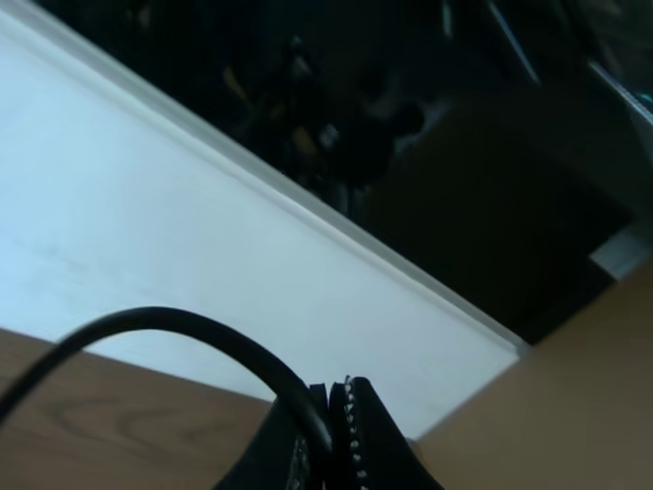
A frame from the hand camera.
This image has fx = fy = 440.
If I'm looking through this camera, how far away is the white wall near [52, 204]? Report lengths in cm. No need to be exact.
50cm.
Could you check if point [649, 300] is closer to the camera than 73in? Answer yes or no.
Yes.
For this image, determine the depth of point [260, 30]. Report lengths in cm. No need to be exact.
63cm.
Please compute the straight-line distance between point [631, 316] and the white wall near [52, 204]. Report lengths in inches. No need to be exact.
42in.
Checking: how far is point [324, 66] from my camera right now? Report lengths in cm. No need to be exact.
69cm.
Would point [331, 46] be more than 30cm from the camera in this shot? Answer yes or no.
Yes.
